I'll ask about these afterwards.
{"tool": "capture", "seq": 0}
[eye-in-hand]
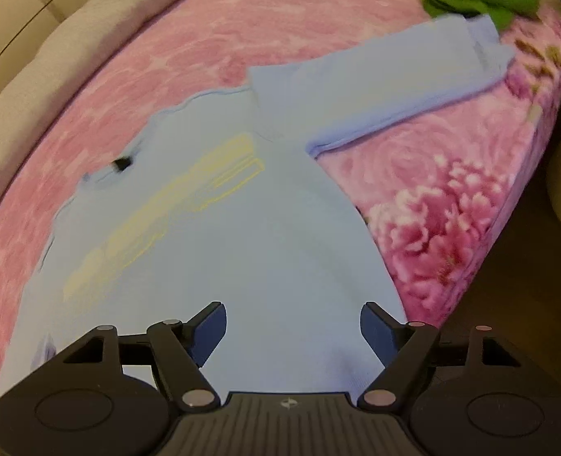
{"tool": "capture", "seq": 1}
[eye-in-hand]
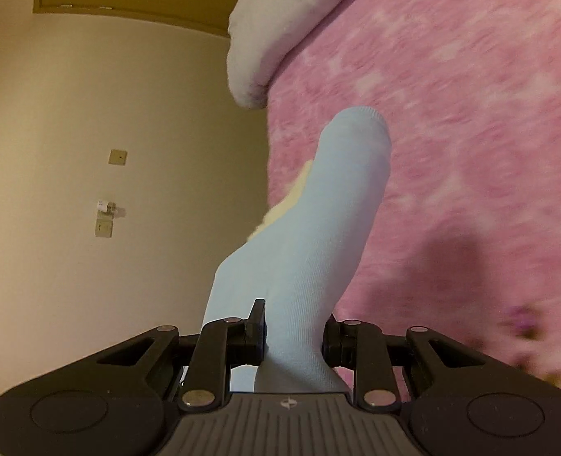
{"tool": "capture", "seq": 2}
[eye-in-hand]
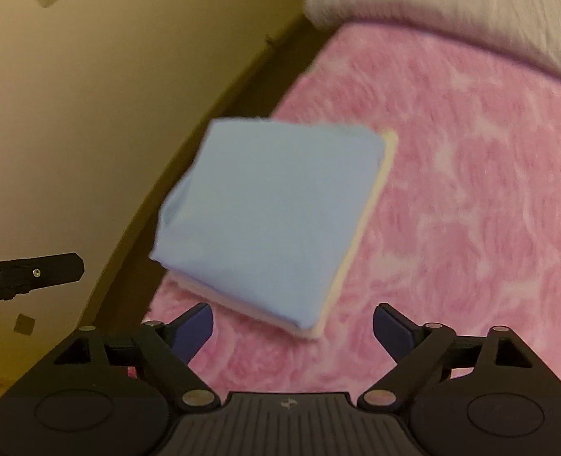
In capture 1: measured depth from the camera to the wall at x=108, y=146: 1459 mm
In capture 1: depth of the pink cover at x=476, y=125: 310 mm
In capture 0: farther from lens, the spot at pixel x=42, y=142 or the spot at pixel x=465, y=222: the spot at pixel x=42, y=142
